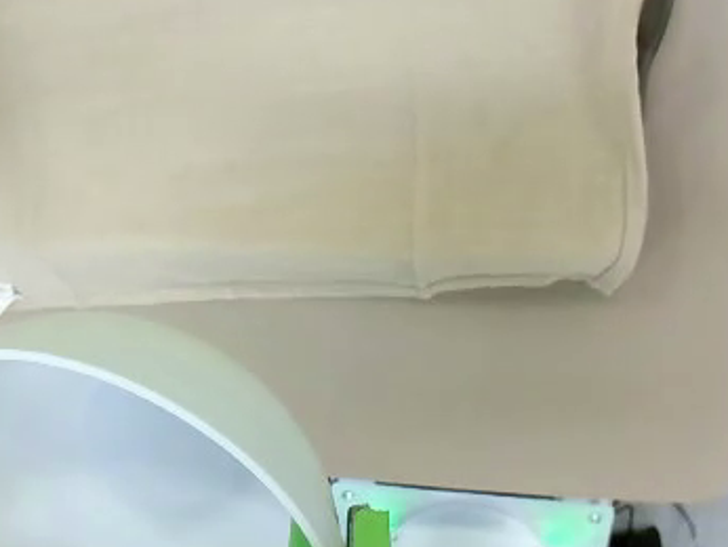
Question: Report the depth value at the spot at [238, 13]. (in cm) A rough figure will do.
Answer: ~35 cm

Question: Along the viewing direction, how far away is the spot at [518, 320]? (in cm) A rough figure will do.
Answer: ~39 cm

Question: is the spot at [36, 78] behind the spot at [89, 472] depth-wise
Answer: Yes

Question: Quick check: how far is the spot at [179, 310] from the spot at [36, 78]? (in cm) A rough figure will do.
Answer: ~16 cm

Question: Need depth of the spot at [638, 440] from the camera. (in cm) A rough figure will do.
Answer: ~41 cm

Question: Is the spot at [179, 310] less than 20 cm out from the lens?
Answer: No

